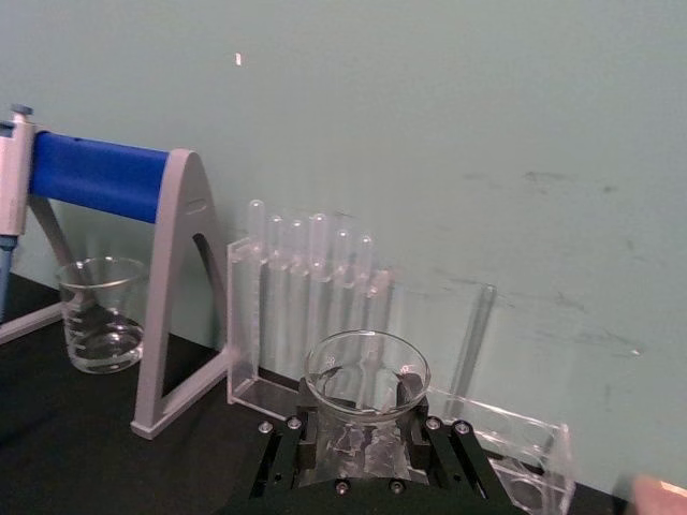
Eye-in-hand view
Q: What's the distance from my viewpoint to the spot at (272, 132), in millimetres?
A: 436
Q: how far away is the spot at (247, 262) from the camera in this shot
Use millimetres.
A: 424
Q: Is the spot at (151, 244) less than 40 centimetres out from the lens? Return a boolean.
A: false
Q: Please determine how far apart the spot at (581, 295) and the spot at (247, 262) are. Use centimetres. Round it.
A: 31
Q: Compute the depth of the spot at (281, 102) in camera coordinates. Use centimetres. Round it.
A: 42
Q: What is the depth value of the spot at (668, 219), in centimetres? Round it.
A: 32
